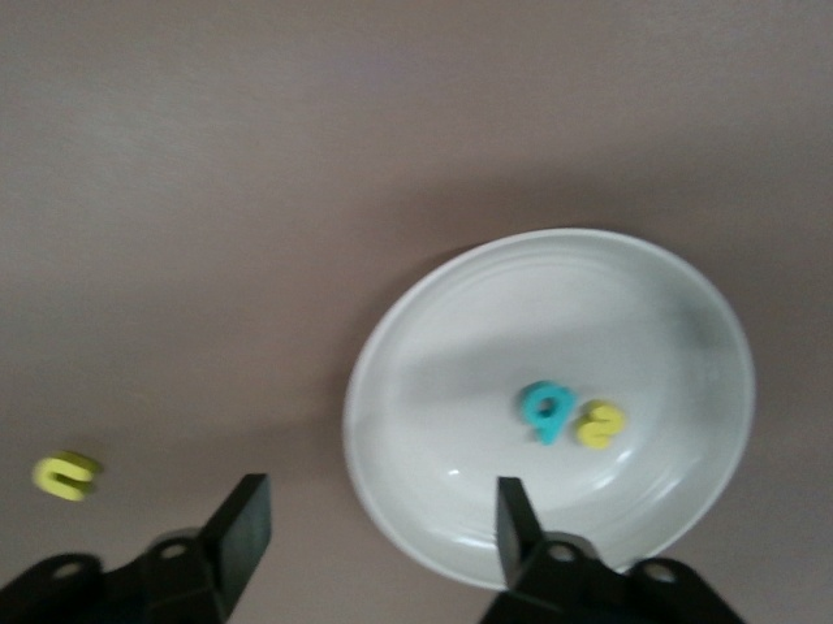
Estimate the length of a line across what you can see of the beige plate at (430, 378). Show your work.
Real size ≈ 19.9 cm
Edge pixels: (343, 440), (752, 370)
Size in the image = √((752 − 343)² + (440 − 370)²) = 415 px
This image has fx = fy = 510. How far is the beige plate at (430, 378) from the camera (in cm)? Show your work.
Distance = focal length × real size / size in the image = 510 × 19.9 / 415 = 24.5 cm
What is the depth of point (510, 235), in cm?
24.2
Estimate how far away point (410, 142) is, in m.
0.228
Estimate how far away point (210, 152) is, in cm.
22.7
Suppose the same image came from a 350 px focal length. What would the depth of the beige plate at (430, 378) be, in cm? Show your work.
Distance = focal length × real size / size in the image = 350 × 19.9 / 415 = 16.8 cm
